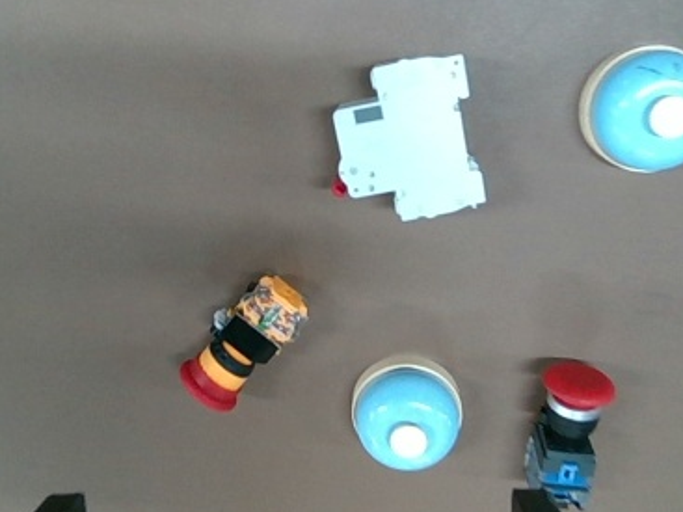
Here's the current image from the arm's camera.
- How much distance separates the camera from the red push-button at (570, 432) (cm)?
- about 38.9 centimetres
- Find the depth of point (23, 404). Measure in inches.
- about 17.5 inches
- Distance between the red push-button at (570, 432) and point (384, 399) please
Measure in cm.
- about 10.2 centimetres
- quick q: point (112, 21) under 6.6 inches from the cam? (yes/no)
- no
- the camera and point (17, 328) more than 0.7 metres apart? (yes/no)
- no
